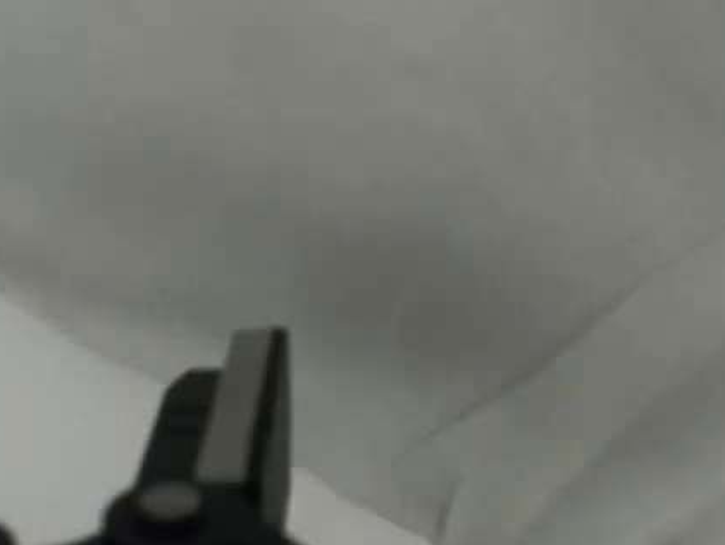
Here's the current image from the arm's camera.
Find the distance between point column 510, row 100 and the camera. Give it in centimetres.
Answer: 22.4cm
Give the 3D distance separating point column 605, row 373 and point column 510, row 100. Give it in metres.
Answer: 0.060m
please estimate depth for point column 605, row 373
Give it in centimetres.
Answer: 24.9cm
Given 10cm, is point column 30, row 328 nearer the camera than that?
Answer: No
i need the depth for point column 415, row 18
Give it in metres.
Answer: 0.217m
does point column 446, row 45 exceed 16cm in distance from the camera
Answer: Yes
